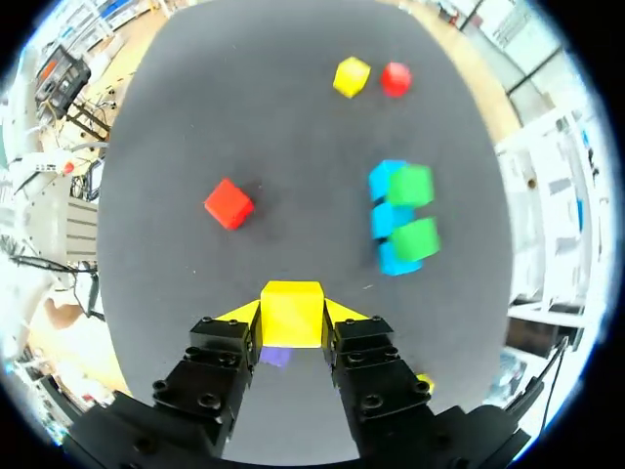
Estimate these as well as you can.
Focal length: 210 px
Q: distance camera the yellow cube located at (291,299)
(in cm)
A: Approximately 9.4 centimetres
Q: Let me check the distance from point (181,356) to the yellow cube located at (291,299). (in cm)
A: Approximately 19.6 centimetres
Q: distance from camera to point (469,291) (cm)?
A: Approximately 20.3 centimetres
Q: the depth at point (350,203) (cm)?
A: Approximately 20.4 centimetres
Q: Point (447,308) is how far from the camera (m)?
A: Approximately 0.199 metres
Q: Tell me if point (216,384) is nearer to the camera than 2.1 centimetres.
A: Nope
